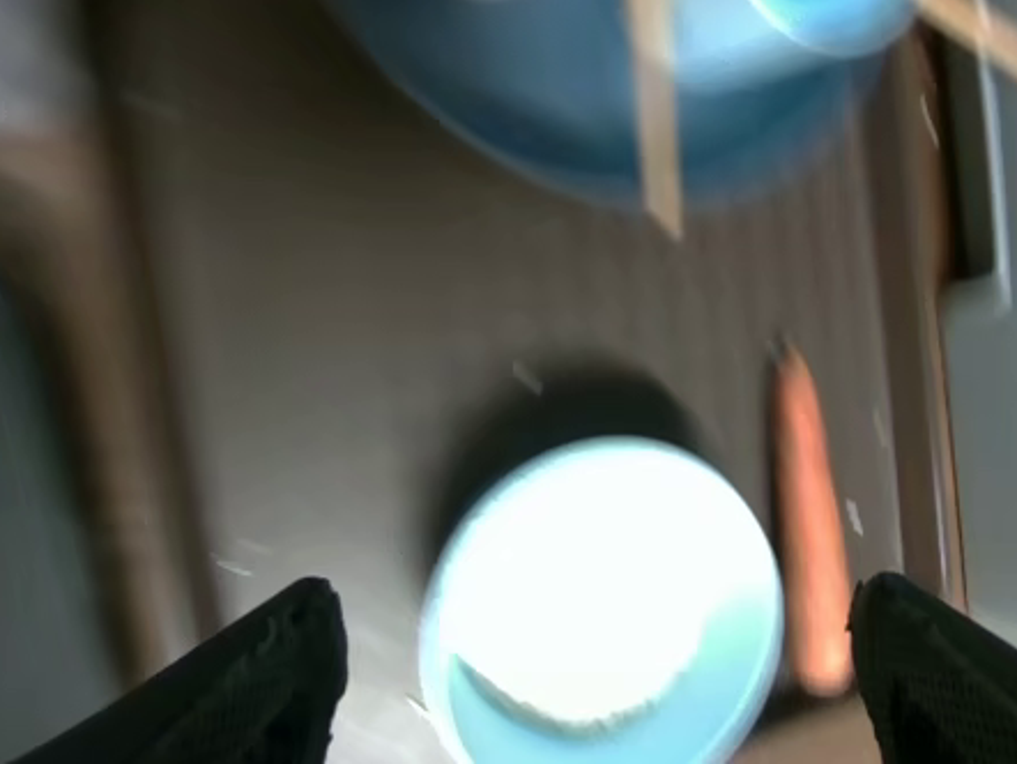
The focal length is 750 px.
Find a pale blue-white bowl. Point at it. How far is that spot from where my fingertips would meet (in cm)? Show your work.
Where the fingertips would meet: at (585, 615), depth ≈ 9.5 cm
Pale blue-white bowl: at (691, 728), depth ≈ 29.1 cm
Forward = object depth - fingertip depth = 29.1 - 9.5 = 19.6 cm
Right of the fingertips ≈ 3.9 cm
Down from the fingertips ≈ 11.4 cm
Total distance = √(forward² + right² + down²) = √(19.6² + 3.9² + 11.4²) = 23.0 cm
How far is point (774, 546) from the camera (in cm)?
30.9
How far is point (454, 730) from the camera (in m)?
0.254
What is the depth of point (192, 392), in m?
0.232
